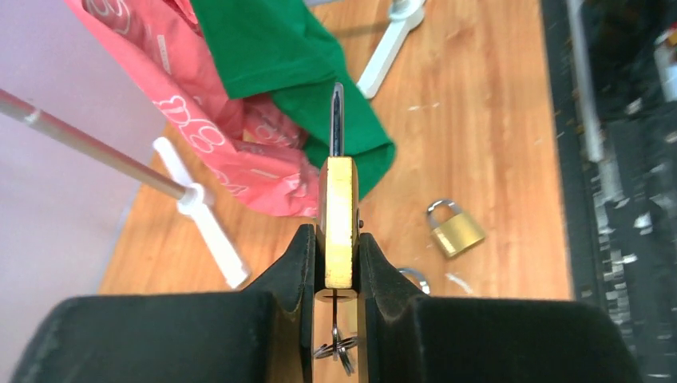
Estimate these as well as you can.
Between the spot at pixel [283, 295] and the spot at pixel [433, 69], how much farther out is the latter (centimetres)? No need to be exact. Just the number.
45
Report the depth value at the spot at pixel [504, 78]. Give it in centimetres. No need to be exact. Just the number.
48
Quick sanity check: the spot at pixel [33, 222] more than 100 centimetres out from the camera? (Y/N)
N
Is it the spot at pixel [485, 193] or the spot at pixel [656, 308] that's closer to the camera?
spot at pixel [656, 308]
